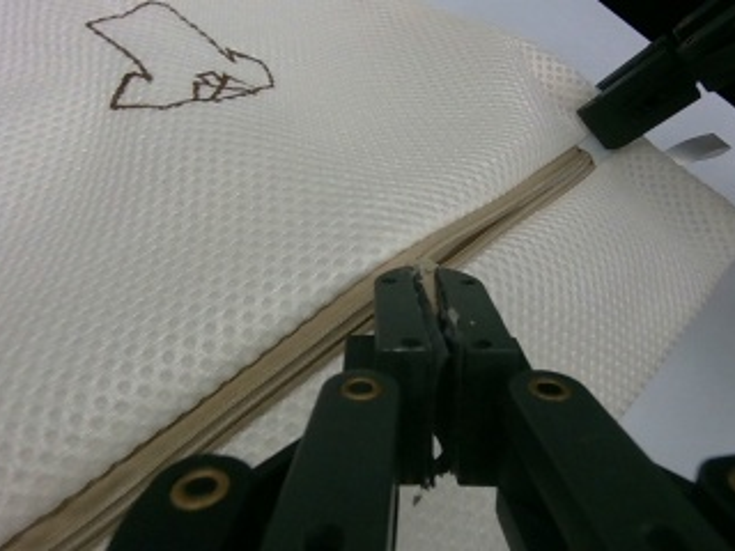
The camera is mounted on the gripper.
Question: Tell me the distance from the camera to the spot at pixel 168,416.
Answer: 10.2 cm

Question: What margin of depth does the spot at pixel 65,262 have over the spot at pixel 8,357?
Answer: 3.0 cm

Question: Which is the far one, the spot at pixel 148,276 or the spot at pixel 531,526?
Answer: the spot at pixel 148,276

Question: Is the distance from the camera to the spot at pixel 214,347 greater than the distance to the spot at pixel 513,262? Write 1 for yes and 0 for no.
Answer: 0

